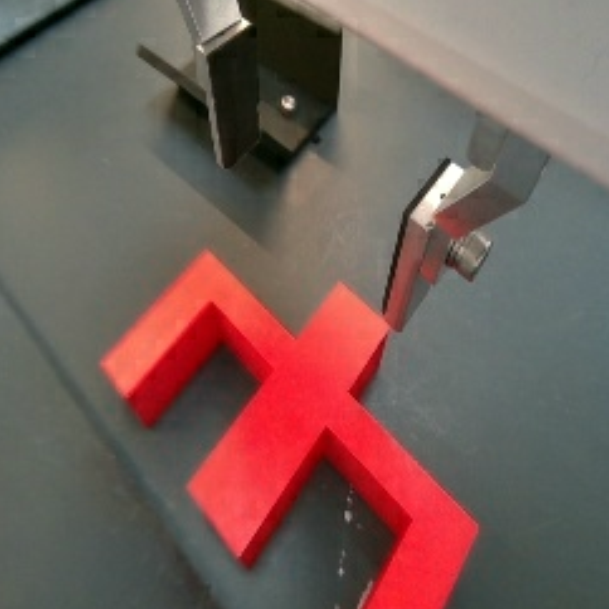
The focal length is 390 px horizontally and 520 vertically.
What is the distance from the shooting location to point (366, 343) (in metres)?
0.18

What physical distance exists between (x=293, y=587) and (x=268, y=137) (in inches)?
8.17

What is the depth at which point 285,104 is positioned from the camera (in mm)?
284

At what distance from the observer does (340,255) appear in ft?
0.80

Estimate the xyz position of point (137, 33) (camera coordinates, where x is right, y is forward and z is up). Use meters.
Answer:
(-0.154, 0.351, 0.187)

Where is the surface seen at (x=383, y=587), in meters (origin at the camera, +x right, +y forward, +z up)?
(0.029, 0.143, -0.077)

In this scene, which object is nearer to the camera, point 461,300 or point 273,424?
point 273,424

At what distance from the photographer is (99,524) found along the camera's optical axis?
0.16 m

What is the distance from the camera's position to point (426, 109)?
0.30 metres

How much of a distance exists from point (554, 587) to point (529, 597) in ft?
0.04

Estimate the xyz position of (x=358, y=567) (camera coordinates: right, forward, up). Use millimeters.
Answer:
(24, 172, -86)

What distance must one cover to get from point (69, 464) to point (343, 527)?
0.12 m

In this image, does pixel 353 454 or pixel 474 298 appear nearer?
pixel 353 454

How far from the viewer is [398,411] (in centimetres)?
20.2

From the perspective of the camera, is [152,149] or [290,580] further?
[152,149]

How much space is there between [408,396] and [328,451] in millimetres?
50

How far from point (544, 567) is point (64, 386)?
0.24m

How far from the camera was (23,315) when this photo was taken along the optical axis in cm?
22.7

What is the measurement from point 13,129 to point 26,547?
26.3 cm

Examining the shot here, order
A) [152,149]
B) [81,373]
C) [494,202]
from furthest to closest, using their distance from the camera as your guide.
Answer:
[152,149], [81,373], [494,202]

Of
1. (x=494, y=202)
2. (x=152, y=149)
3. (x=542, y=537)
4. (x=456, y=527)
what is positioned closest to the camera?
(x=494, y=202)

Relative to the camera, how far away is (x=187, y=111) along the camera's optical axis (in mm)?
303

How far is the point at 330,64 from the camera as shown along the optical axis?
27.6cm
